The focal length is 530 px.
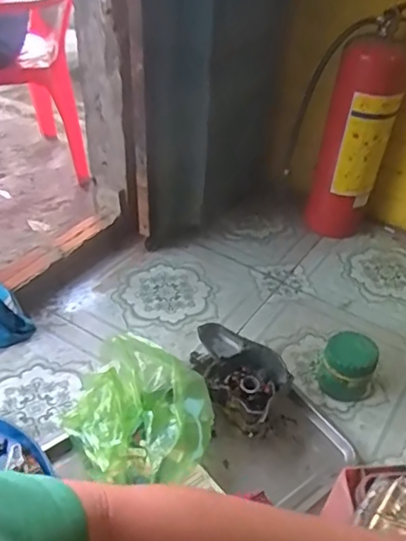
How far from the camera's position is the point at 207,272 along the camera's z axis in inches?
50.59

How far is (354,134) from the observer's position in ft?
4.056

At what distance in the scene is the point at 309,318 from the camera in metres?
1.170

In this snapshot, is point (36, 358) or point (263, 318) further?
point (263, 318)

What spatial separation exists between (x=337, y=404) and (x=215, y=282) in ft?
1.356

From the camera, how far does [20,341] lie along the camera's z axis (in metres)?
1.067

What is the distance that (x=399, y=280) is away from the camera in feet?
4.274

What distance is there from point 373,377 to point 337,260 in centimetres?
38.2

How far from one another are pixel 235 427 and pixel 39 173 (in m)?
1.018

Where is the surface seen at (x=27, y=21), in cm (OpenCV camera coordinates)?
(-40.2, -57.0, 129.7)

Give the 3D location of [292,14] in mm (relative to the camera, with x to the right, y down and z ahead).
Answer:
(204, -580, 1253)

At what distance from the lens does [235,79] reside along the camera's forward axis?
4.280ft

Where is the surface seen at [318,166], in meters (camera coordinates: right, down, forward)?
(0.297, -0.264, 1.368)

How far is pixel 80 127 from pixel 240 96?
1.586 ft

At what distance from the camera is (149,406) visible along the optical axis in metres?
0.893

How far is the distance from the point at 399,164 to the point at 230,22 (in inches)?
21.59

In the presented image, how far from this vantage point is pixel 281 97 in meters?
1.375

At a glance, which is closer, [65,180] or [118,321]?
[118,321]

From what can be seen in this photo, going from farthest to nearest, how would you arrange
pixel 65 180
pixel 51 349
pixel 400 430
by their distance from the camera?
pixel 65 180
pixel 51 349
pixel 400 430

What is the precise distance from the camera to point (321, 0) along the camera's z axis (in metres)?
1.249

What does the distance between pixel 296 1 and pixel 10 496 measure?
1.246 meters

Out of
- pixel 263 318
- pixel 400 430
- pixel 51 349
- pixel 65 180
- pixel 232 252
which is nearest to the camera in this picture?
pixel 400 430
